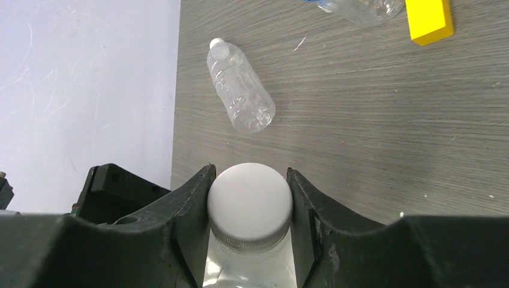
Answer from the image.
I want to know how far the bottle at (248, 102) is from the white round screw cap at (249, 193). Measure in m. No need to be exact.
~0.23 m
Could you tell me whether the white round screw cap at (249, 193) would fit into a gap 0.05 m wide? Reply YES or NO.
YES
